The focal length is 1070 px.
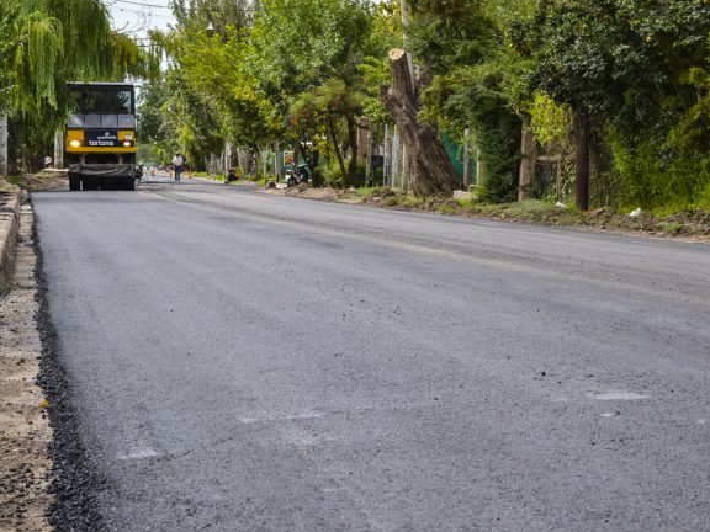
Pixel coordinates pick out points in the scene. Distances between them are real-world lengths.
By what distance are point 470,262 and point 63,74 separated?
2516 centimetres

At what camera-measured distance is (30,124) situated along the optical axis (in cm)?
3970

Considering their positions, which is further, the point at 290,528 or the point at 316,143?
the point at 316,143

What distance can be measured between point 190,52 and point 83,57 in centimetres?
2664

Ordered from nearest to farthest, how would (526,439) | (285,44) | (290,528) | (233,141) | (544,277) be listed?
(290,528) → (526,439) → (544,277) → (285,44) → (233,141)

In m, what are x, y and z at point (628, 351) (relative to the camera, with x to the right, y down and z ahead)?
(1.65, 0.52, 6.47)

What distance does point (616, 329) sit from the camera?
7296mm

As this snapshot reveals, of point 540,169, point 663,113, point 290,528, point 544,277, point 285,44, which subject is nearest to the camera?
point 290,528

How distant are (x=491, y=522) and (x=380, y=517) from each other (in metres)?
0.37

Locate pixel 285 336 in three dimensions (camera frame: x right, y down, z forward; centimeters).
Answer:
(-46, 47, 707)

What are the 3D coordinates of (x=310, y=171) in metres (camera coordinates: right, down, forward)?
(-1.97, -4.12, 46.83)

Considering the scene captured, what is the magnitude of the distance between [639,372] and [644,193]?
52.4 ft

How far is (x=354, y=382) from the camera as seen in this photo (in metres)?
5.68

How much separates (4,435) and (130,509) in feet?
4.08

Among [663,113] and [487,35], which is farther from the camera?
[487,35]

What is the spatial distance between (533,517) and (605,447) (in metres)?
0.93

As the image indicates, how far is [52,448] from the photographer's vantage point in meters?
4.52

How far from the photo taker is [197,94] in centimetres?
7538

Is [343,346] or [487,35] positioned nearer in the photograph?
[343,346]

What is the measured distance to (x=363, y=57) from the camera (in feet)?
134

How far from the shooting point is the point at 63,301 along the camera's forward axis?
8.96m

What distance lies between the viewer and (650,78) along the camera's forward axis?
1975 centimetres

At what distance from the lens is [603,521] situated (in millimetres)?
3538
